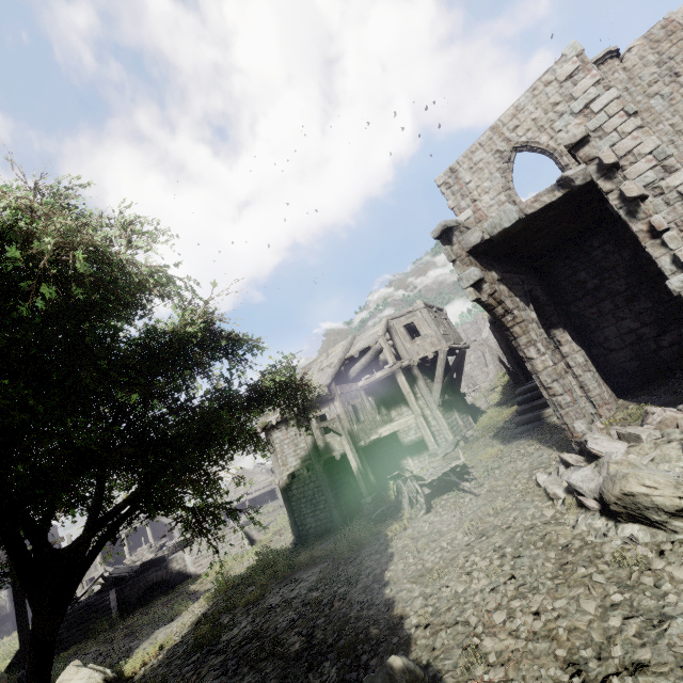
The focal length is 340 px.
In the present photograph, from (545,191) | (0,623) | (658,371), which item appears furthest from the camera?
(0,623)

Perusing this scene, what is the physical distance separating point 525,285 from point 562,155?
5.24 metres

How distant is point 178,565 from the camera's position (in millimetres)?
23234

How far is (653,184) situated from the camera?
10336 millimetres

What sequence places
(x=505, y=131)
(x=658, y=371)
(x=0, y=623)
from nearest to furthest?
(x=658, y=371) → (x=505, y=131) → (x=0, y=623)

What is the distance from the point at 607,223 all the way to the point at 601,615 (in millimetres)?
11494

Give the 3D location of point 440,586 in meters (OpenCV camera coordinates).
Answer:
(1.88, 4.67, 6.51)

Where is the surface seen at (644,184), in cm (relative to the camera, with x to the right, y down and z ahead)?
(925, -481, 1044)

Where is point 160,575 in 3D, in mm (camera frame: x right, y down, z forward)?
(-11943, 15466, 22547)

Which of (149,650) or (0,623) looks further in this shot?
(0,623)

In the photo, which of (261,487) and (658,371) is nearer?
(658,371)

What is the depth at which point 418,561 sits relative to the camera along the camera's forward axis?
7891mm

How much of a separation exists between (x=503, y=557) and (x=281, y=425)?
1345 centimetres

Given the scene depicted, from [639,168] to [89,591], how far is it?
125ft

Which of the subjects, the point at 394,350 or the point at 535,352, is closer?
the point at 535,352

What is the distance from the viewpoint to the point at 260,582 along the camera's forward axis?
1270cm

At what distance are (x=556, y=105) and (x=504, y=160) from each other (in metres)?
2.15

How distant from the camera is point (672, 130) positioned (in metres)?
10.2

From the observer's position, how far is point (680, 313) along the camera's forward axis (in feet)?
33.5

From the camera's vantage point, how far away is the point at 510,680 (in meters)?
3.96

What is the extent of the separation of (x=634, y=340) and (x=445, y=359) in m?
8.52

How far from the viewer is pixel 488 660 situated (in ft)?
14.4

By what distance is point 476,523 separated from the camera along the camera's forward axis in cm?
821
